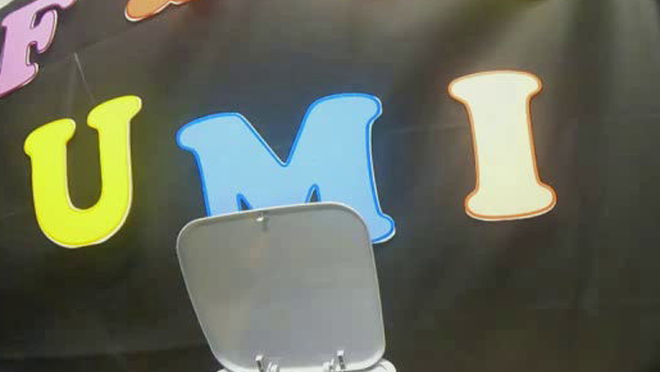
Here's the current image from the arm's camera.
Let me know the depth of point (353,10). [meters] Somewhere near 0.703 m.
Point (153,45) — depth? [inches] Around 29.1 in.
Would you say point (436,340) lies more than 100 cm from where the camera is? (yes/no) No
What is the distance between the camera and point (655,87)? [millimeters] The camera is 610 mm from point (655,87).
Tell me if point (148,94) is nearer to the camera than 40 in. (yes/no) Yes
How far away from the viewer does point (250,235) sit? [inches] Its depth is about 15.3 in.
